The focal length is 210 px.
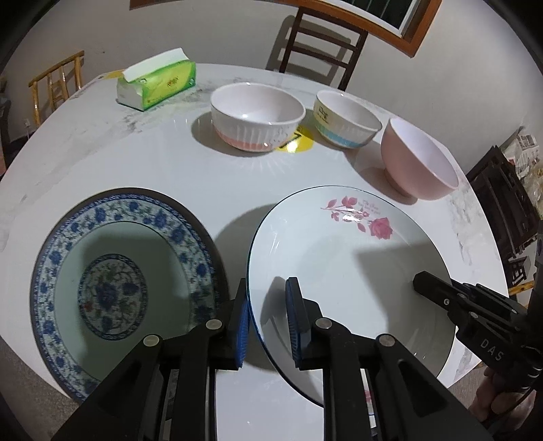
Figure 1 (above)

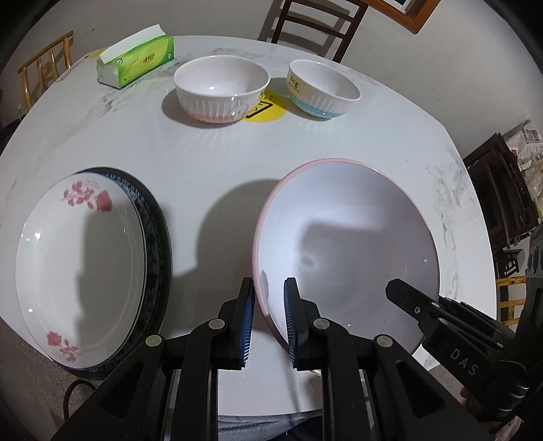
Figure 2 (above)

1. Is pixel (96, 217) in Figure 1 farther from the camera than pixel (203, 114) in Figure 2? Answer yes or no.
no
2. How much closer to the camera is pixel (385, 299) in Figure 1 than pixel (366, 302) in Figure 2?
2.3 centimeters
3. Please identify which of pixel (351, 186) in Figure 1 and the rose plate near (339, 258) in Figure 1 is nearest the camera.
the rose plate near (339, 258) in Figure 1
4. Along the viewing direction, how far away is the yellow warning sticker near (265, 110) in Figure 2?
26.3 centimeters
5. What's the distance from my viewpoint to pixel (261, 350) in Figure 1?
14.5 centimeters
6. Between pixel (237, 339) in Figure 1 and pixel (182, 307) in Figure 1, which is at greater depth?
pixel (182, 307) in Figure 1
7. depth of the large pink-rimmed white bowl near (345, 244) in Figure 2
18.4 centimeters
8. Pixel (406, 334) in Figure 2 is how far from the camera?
11.6 centimeters
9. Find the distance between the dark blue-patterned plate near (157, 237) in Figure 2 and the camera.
14.6 centimeters
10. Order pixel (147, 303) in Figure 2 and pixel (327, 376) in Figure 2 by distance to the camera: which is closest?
pixel (327, 376) in Figure 2
